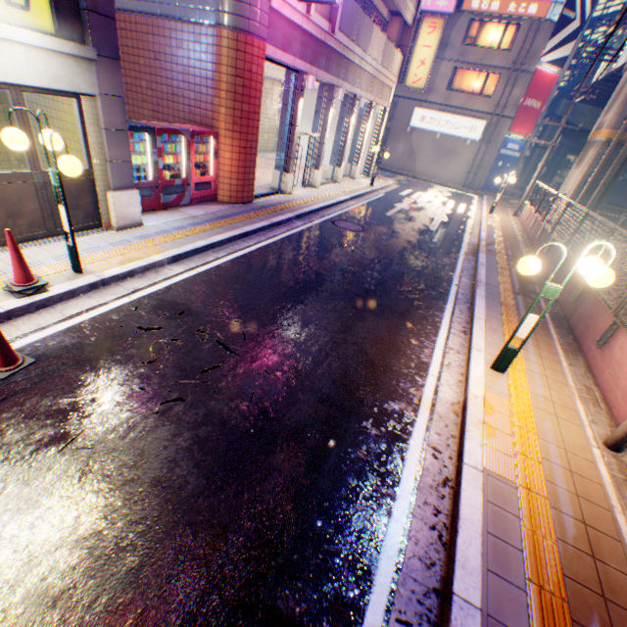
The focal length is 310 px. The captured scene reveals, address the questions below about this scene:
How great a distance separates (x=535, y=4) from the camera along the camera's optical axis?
22.3m

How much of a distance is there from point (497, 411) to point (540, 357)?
238cm

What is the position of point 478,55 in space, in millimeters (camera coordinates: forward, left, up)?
(24797, -13057, 20419)

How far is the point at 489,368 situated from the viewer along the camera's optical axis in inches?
213

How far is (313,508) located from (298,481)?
307 millimetres

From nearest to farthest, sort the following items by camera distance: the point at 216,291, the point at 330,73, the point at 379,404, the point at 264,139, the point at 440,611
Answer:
1. the point at 440,611
2. the point at 379,404
3. the point at 216,291
4. the point at 330,73
5. the point at 264,139

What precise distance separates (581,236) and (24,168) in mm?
14844

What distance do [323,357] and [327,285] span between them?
262 cm

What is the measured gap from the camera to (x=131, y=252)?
256 inches

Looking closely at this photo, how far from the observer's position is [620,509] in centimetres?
356

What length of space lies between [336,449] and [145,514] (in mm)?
2036

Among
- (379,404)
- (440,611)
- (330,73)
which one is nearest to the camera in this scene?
(440,611)

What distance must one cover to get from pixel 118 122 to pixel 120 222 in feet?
6.63

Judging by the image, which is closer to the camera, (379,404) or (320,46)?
(379,404)

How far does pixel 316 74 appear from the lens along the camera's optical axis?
1189 cm

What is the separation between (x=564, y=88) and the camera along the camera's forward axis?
3819 cm

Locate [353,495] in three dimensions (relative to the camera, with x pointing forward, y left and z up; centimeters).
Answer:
(335, -42, -194)

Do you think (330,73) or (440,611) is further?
(330,73)

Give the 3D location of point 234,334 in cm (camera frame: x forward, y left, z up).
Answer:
(523, 131, -35)

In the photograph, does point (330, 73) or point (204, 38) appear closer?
point (204, 38)

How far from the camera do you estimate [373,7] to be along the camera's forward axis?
53.7ft

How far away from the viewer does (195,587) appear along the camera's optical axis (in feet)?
8.18

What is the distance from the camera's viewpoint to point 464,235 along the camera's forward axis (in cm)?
1417
